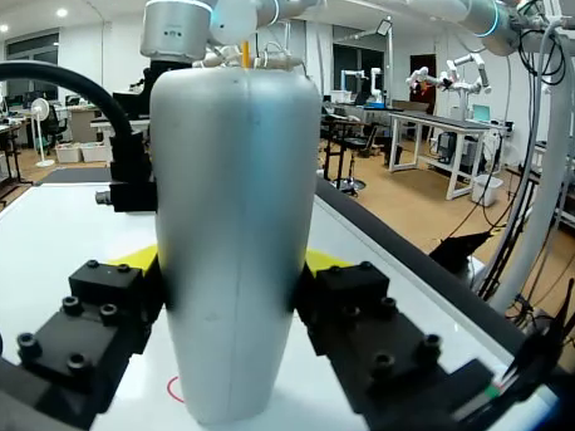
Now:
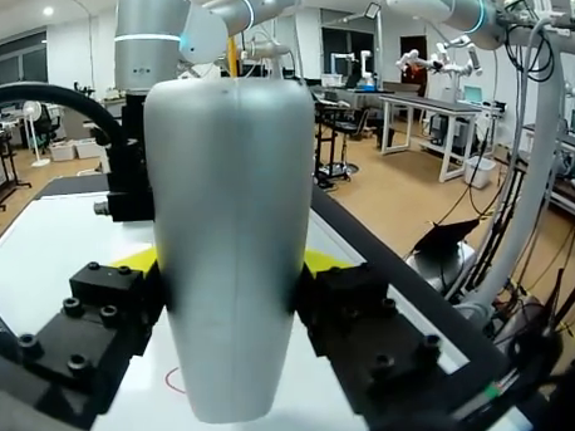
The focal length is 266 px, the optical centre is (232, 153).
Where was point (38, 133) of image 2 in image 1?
[44, 134]
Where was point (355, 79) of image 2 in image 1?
[365, 97]
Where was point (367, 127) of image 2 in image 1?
[375, 144]
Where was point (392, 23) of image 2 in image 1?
[403, 40]
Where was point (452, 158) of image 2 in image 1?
[460, 177]
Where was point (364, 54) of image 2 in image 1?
[374, 71]
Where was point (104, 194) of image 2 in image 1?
[107, 184]
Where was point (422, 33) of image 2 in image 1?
[432, 51]
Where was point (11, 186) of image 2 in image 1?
[14, 183]
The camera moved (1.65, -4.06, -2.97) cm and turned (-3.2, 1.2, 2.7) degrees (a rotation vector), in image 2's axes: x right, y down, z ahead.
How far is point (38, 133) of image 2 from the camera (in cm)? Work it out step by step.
In image 1: (44, 134)
Lens distortion: too large to triangulate
Depth by eye ≈ 361.2 cm
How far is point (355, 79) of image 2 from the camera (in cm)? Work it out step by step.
In image 1: (365, 97)
Lens distortion: too large to triangulate
Depth by eye ≈ 415.8 cm
